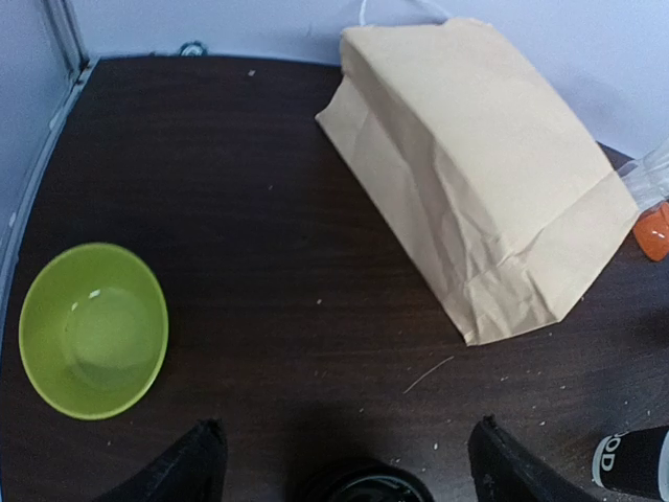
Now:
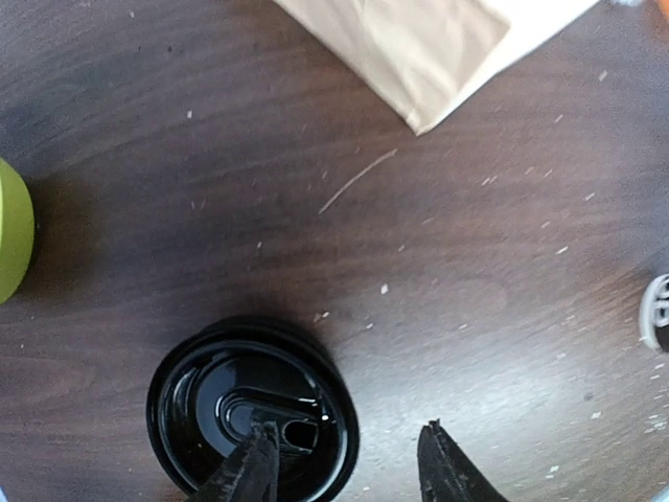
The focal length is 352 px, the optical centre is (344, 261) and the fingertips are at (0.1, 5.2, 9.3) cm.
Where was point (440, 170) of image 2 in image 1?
[477, 371]
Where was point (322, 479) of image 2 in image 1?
out of view
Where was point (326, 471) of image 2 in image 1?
out of view
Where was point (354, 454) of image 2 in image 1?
out of view
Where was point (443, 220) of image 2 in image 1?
[475, 403]
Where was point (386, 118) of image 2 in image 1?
[450, 333]
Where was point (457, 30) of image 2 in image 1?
[525, 309]
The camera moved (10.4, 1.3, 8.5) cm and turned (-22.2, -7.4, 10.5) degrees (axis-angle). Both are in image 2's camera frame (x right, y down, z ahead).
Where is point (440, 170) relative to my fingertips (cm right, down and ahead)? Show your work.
Same point in image 1: (477, 371)
Lens distortion: too large to triangulate
Depth by eye ≈ 19.3 cm
Right of the camera ≈ 5.5 cm
Down from the camera ≈ -5.2 cm
Offset = (right, down, depth) − fingertips = (5.5, -5.2, 19.3) − (0.1, 5.2, 9.3) = (5.4, -10.4, 10.0) cm
Between the fingers? no
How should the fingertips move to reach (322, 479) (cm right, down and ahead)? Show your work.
Same point in image 1: out of view, so can't triangulate
Depth by eye ≈ 12.5 cm
Right of the camera ≈ -0.9 cm
Down from the camera ≈ 8.9 cm
Offset = (right, down, depth) − fingertips = (-0.9, 8.9, 12.5) − (0.1, 5.2, 9.3) = (-1.0, 3.7, 3.2) cm
Between the fingers? no
